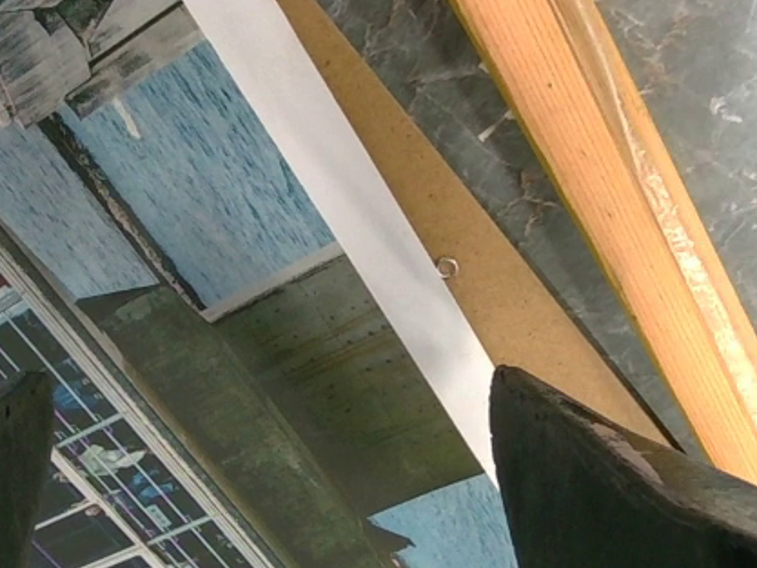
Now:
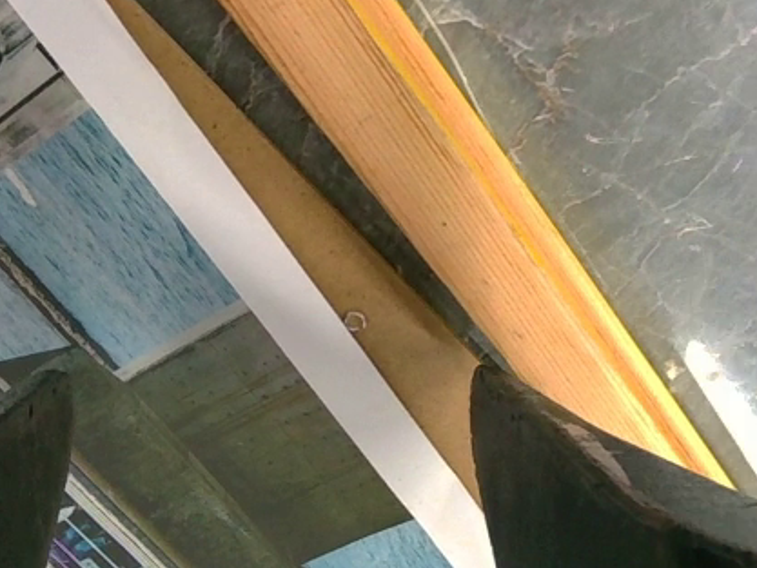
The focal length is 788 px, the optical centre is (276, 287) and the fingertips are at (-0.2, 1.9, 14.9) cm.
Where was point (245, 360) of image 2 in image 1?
[334, 304]
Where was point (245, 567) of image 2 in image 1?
[311, 518]
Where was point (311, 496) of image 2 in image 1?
[385, 446]
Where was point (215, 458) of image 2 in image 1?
[293, 403]
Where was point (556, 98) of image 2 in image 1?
[660, 74]
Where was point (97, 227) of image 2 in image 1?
[199, 162]
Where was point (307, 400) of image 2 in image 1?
[391, 347]
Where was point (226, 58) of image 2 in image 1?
out of view
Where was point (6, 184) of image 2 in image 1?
[112, 114]
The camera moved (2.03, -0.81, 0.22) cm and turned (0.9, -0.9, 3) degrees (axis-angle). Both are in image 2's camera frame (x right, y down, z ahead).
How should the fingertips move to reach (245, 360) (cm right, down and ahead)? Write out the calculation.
Same point in image 1: (334, 304)
Lens distortion: small
Without the rotation = (334, 304) rotated by (-0.9, 0.9, -3) degrees = (348, 313)
Disparity in x = 348 − 245 = 103 px
Pixels from centre = 348 − 276 = 72 px
Depth = (focal length × move right − pixels from centre × move ahead) ÷ disparity = (788 × 2.03 − 72 × 0.22) ÷ 103 = (1599.64 − 15.84) ÷ 103 = 1583.8 ÷ 103 = 15.4 cm
Right of the camera = (x − centre x) × depth ÷ focal length = (245 − 276) × 15.4 ÷ 788 = -0.6 cm
Down from the camera = (y − centre y) × depth ÷ focal length = (360 − 287) × 15.4 ÷ 788 = 1.4 cm
Offset = (right, down, depth) − fingertips = (-0.6, 1.4, 15.4) − (-0.2, 1.9, 14.9) = (-0.4, -0.5, 0.5) cm
Between the fingers? maybe
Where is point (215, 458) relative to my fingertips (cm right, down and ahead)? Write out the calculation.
Same point in image 1: (293, 403)
Lens distortion: small
Without the rotation = (293, 403) rotated by (-0.9, 0.9, -3) degrees = (312, 414)
Disparity in x = 312 − 215 = 97 px
Pixels from centre = 312 − 276 = 36 px
Depth = (focal length × move right − pixels from centre × move ahead) ÷ disparity = (788 × 2.03 − 36 × 0.22) ÷ 97 = (1599.64 − 7.92) ÷ 97 = 1591.72 ÷ 97 = 16.4 cm
Right of the camera = (x − centre x) × depth ÷ focal length = (215 − 276) × 16.4 ÷ 788 = -1.3 cm
Down from the camera = (y − centre y) × depth ÷ focal length = (458 − 287) × 16.4 ÷ 788 = 3.6 cm
Offset = (right, down, depth) − fingertips = (-1.3, 3.6, 16.4) − (-0.2, 1.9, 14.9) = (-1.1, 1.7, 1.5) cm
Between the fingers? no
